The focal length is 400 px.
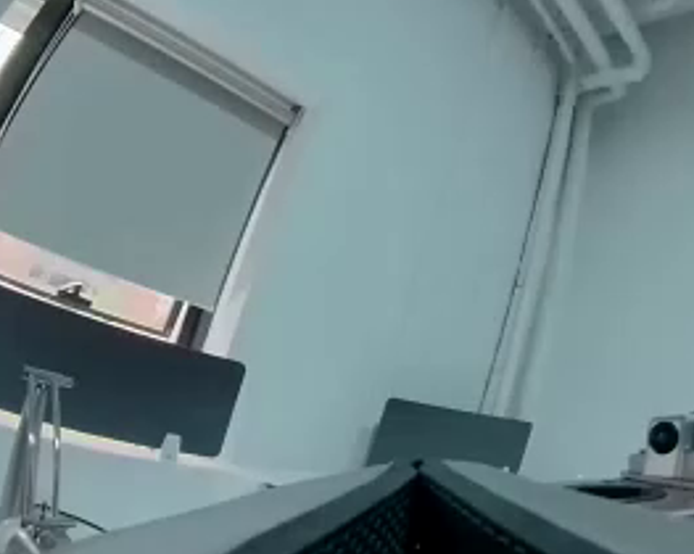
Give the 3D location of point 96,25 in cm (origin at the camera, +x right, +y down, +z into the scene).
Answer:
(-72.7, -68.5, 94.8)

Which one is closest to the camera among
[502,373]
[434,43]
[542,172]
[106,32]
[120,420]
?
[120,420]

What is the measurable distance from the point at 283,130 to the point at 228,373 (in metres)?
0.778

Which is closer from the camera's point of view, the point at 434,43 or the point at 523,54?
the point at 434,43

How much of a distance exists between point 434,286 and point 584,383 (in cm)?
83.0

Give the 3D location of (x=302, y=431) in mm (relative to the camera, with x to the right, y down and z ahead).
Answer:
(-137, 441, 1119)

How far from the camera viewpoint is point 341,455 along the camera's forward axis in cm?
119.6

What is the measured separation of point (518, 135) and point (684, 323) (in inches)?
43.31

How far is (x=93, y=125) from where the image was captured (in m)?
0.983

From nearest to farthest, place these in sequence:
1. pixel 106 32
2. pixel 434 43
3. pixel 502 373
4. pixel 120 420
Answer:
pixel 120 420, pixel 106 32, pixel 434 43, pixel 502 373

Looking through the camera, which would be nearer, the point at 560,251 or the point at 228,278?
the point at 228,278

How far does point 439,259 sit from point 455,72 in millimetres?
753

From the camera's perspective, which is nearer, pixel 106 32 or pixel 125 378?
pixel 125 378

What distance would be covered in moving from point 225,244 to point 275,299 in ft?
0.872

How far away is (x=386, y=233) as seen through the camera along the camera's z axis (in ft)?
4.161

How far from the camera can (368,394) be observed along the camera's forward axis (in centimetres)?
124.5

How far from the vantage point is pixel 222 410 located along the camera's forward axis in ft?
3.000

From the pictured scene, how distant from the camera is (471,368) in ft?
4.956

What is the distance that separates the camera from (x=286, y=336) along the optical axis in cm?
108.9

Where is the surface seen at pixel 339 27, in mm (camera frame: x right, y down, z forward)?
(-50, -792, 1157)

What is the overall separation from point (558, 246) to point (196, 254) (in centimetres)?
151.8

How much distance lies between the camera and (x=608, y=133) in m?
1.783

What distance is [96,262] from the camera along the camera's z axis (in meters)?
1.014
